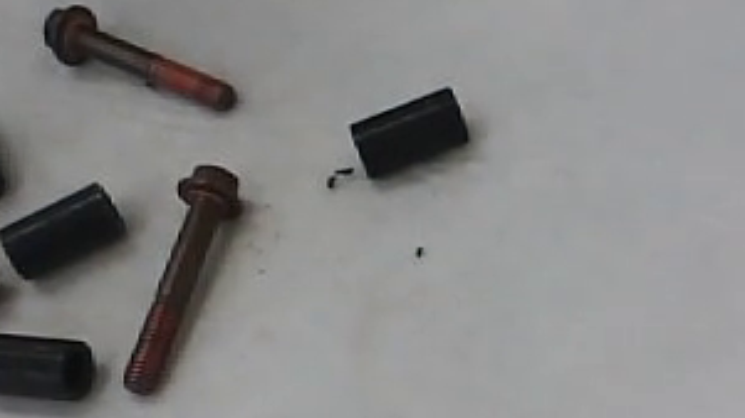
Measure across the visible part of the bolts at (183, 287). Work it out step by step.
True size ≈ 7.2 cm
Edges: (154, 391), (218, 168)
Size in pixels = √((218 - 154)² + (391 - 168)²) = 232 px
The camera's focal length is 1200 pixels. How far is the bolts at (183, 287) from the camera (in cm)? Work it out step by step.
Depth = focal length · true size / size in pixels = 1200 · 7.2 / 232 = 37.2 cm
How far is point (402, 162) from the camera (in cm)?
37.5
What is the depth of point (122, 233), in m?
0.382
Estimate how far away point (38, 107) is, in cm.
42.1
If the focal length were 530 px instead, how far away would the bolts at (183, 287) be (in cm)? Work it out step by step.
Depth = focal length · true size / size in pixels = 530 · 7.2 / 232 = 16.4 cm
